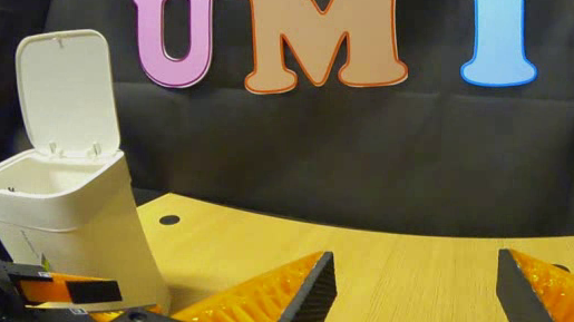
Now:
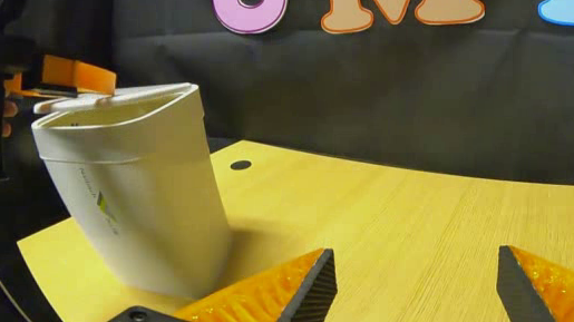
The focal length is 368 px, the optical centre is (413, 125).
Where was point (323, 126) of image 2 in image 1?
[248, 185]
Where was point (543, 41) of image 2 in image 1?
[465, 103]
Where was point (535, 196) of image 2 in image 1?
[462, 253]
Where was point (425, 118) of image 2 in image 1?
[348, 178]
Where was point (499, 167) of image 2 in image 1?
[424, 224]
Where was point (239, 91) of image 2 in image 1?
[164, 146]
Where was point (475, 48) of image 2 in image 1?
[398, 109]
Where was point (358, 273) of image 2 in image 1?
out of view
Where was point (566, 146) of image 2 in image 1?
[490, 201]
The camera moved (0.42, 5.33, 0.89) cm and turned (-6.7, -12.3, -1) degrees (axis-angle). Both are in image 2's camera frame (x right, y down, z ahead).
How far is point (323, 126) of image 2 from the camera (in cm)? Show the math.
In image 1: (248, 185)
Lens distortion: too large to triangulate
Depth by eye ~ 86.6 cm
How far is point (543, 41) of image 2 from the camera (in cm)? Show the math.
In image 1: (465, 103)
Lens distortion: too large to triangulate
Depth by eye ~ 67.5 cm
